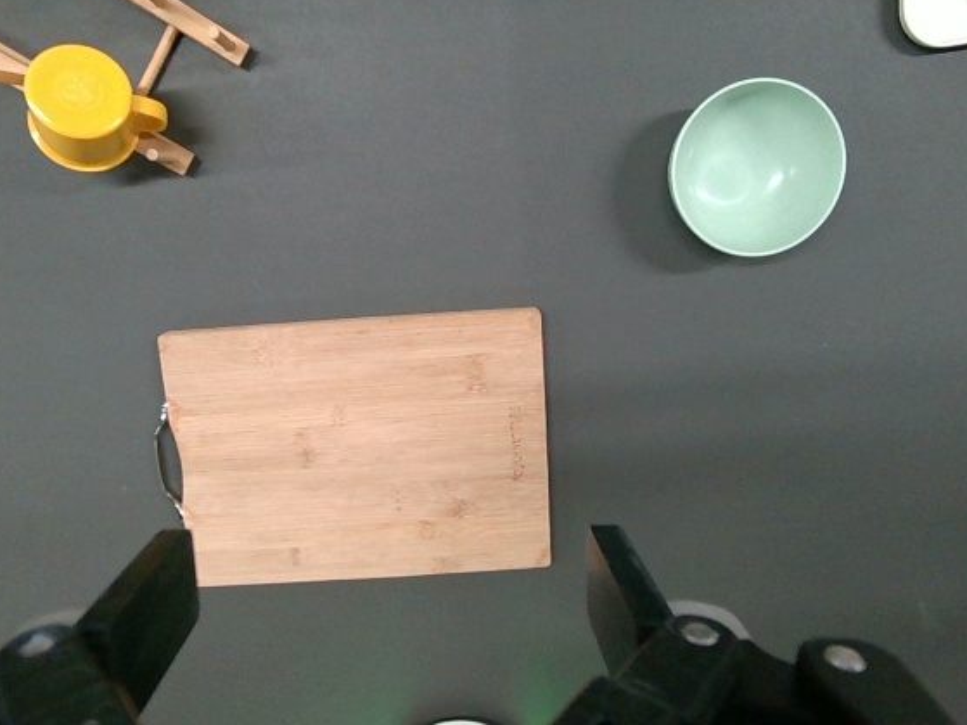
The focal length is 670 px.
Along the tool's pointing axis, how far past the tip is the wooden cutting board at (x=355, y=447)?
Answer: Around 422 millimeters
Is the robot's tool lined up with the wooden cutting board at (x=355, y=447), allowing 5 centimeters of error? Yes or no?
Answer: No
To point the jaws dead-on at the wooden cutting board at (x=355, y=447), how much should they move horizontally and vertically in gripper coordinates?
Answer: Left by 62 millimeters / down by 90 millimeters
